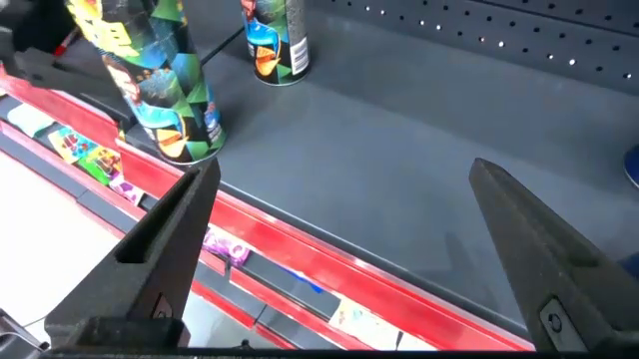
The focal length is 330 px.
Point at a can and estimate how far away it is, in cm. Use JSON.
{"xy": [136, 29], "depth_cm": 19.2}
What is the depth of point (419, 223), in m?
0.259
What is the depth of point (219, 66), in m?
0.388
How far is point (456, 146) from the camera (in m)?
0.307
